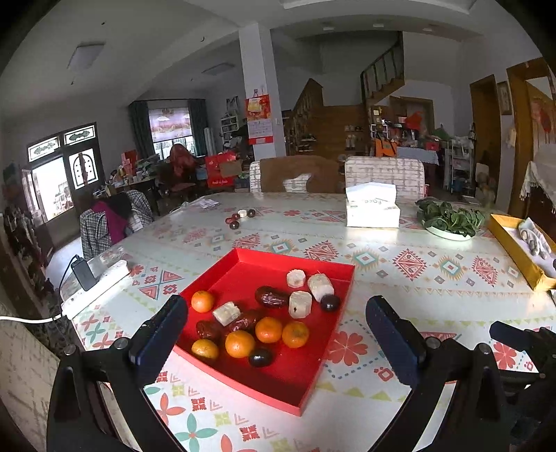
Q: Let me know the depth of the red tray at (x=299, y=389). [cm] A rough figure will do. Digits only.
A: 18
Q: From this vantage point, how far off is pixel (x=242, y=167) (cm)? A rough figure will do. Digits only.
A: 284
Q: Quick one: pixel (x=183, y=139) or pixel (x=295, y=306), which is farther out from the camera?
A: pixel (x=183, y=139)
Q: Is pixel (x=139, y=174) in excess of 600 centimetres from the lens? Yes or no?
A: no
Q: In terms of distance to the camera, which is greater: pixel (x=284, y=357) or pixel (x=304, y=396)?
A: pixel (x=284, y=357)
Q: please estimate depth for pixel (x=139, y=346)
[cm] A rough figure will do. Digits only.
A: 6
Q: Distance between pixel (x=295, y=306) and pixel (x=139, y=174) please
[cm] A rough figure will do. Digits only.
A: 402
